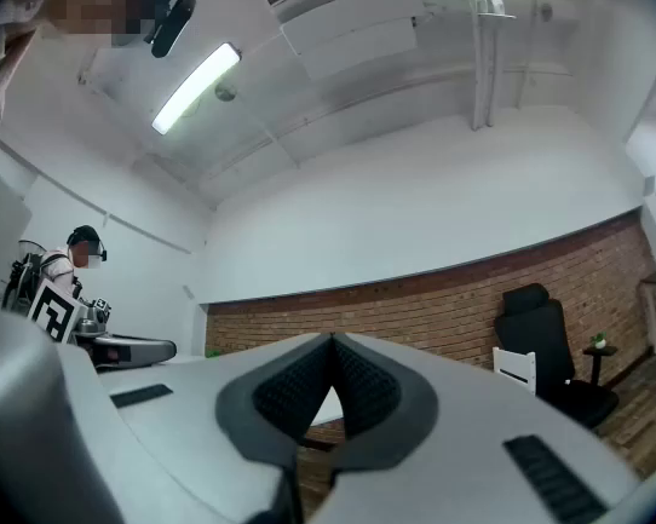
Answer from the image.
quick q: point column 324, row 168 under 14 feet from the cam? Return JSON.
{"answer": true}

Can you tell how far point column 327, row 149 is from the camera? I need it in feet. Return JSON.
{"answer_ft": 6.5}

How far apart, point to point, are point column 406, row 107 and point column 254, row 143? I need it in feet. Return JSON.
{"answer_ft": 5.9}

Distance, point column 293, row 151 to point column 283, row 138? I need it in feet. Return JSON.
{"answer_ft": 0.7}

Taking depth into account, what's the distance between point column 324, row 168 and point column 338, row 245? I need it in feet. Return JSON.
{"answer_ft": 3.3}

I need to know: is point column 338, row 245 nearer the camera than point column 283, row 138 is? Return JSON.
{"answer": true}

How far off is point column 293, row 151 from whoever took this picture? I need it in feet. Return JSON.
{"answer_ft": 6.6}

